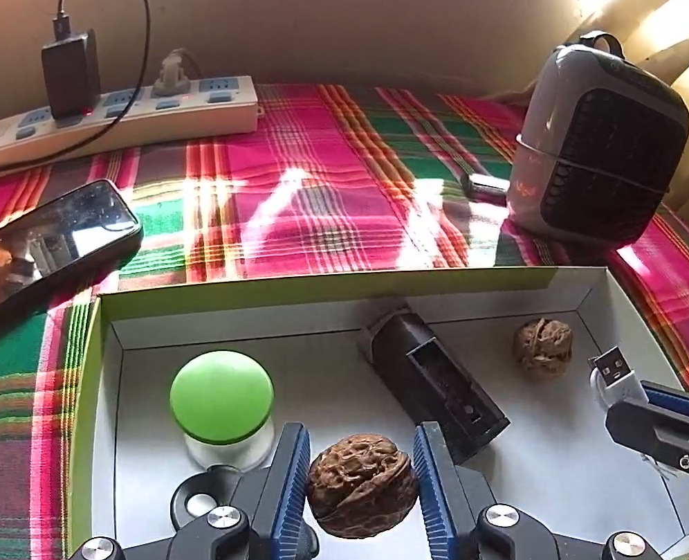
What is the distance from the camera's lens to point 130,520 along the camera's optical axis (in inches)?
4.58

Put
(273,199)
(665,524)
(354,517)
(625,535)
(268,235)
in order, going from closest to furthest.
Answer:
(625,535) < (354,517) < (665,524) < (268,235) < (273,199)

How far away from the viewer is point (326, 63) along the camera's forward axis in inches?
17.41

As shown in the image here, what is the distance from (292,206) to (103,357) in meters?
0.147

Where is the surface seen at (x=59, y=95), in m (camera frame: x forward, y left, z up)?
(0.260, 0.225, 0.153)

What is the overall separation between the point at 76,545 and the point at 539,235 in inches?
11.52

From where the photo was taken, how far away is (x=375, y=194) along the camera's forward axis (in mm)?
278

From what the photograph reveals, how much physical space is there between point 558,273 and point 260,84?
1.266ft

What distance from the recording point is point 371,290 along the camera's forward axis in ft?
0.570

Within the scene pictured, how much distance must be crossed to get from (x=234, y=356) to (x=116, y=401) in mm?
58

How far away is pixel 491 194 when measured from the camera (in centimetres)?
29.4

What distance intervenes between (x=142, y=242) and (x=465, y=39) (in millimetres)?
437

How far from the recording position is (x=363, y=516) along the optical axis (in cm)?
9.3

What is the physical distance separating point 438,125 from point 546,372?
0.941 feet

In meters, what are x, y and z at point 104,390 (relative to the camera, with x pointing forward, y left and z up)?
(0.135, 0.089, -0.038)

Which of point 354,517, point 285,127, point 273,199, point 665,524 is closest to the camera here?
point 354,517

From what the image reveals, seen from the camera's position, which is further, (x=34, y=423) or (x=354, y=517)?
(x=34, y=423)

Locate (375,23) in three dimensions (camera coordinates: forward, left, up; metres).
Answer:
(0.418, -0.032, 0.291)

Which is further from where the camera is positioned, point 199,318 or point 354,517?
point 199,318

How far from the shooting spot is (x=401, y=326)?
166 mm

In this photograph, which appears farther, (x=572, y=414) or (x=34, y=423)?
(x=572, y=414)

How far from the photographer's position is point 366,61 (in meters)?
0.448

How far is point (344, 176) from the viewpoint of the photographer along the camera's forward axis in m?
0.287
